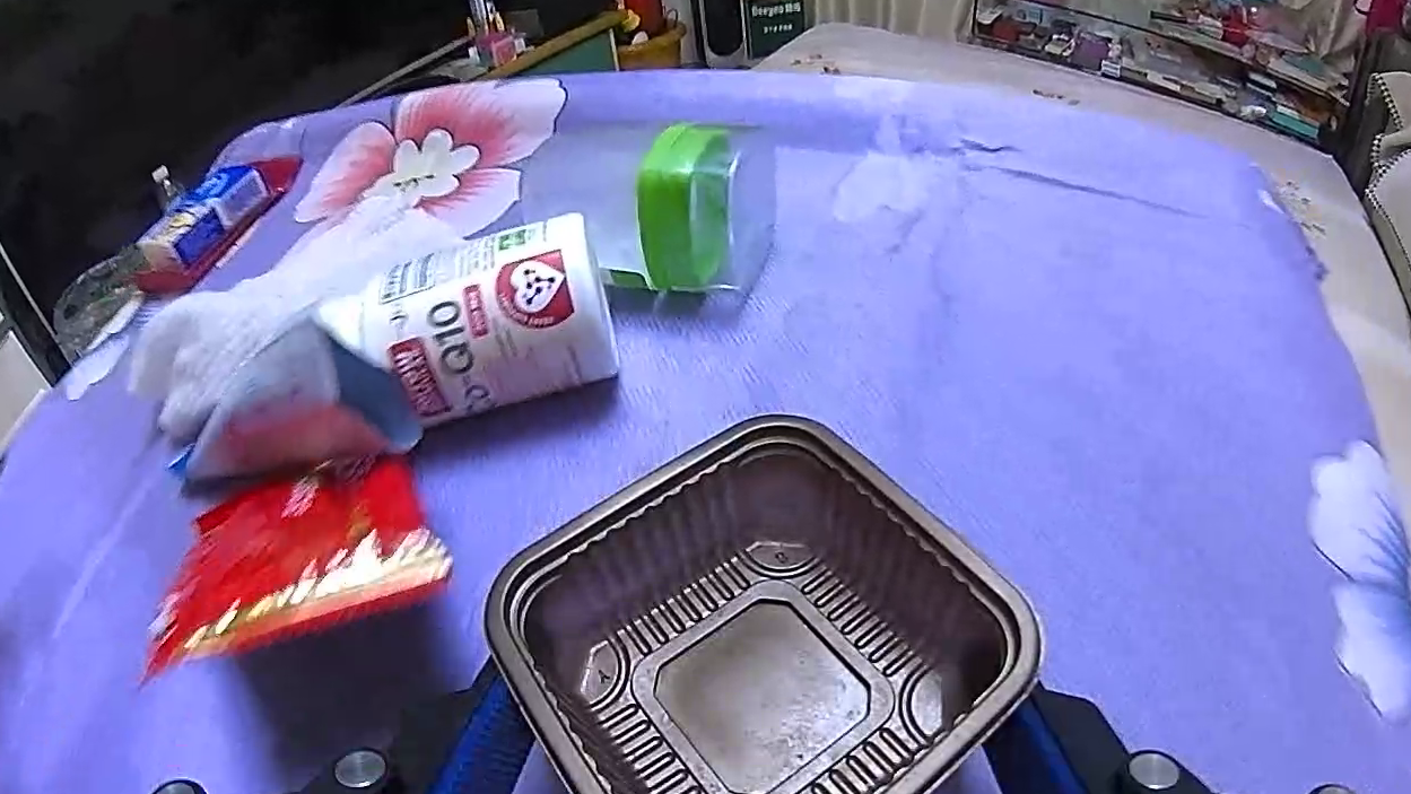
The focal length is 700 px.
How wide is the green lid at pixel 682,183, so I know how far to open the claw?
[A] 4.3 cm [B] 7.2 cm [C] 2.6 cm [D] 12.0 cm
C
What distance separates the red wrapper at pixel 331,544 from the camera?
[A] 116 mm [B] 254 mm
A
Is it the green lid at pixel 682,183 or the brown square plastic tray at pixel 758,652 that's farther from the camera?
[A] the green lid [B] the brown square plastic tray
A
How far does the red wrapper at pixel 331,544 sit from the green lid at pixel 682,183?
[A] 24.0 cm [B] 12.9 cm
B
